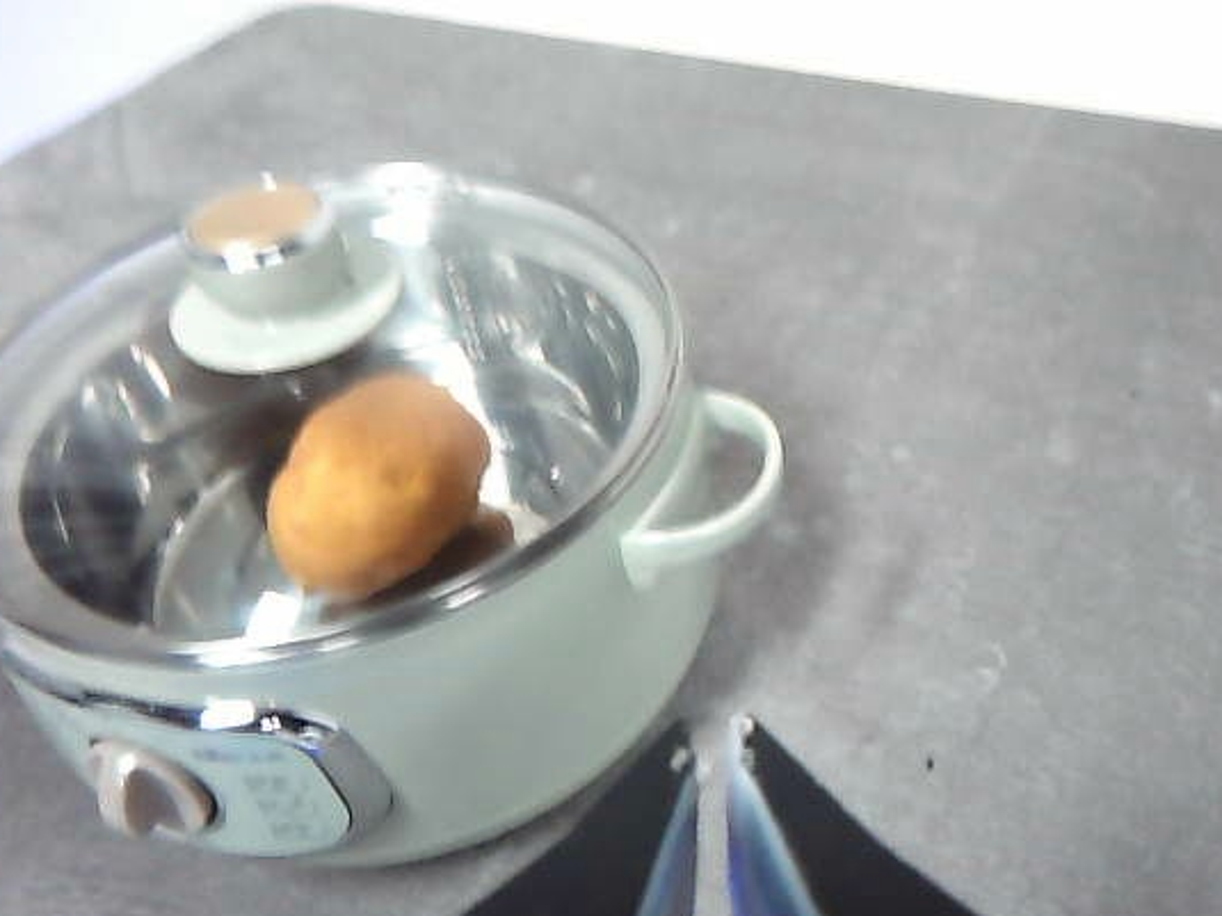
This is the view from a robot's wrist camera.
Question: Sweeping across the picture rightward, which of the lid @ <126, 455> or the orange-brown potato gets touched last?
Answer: The orange-brown potato

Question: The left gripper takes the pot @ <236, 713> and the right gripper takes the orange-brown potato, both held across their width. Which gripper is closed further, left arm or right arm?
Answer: Right arm

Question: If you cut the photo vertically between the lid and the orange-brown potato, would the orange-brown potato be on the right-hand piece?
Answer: Yes

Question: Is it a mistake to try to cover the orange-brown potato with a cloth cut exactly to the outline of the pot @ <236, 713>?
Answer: No

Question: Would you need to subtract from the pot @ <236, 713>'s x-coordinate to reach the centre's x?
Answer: No

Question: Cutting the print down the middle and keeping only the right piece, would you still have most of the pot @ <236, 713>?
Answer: No

